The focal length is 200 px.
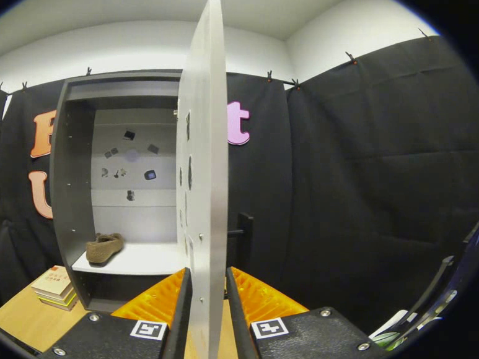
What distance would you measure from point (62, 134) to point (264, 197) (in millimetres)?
1019

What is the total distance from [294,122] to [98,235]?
123.0 cm

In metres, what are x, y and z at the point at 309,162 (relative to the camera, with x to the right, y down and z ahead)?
(0.423, -0.117, 1.168)

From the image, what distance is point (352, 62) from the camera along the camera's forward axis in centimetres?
78.9

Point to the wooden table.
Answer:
(28, 321)

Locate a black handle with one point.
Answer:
[242, 235]

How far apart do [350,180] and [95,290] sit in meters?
1.215

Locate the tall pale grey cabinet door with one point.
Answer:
(203, 190)

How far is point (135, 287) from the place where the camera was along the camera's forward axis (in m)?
0.555

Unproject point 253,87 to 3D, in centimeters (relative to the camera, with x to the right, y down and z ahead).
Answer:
(10.6, -65.3, 115.5)

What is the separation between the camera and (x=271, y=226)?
1166 mm

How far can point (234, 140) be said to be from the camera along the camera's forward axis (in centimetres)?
109.9

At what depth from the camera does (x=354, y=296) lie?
73.5cm

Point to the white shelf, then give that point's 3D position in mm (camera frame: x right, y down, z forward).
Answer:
(139, 260), at (-292, 280, 509)

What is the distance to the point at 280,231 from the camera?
118.4 centimetres

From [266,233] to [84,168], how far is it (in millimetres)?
1013

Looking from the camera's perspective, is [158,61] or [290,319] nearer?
[290,319]

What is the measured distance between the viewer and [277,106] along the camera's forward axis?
1202 mm

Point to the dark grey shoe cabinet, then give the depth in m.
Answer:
(71, 190), 0.446 m

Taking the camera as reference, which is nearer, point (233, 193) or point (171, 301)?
point (171, 301)

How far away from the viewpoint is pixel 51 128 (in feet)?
2.255

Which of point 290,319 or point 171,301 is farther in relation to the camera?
point 171,301
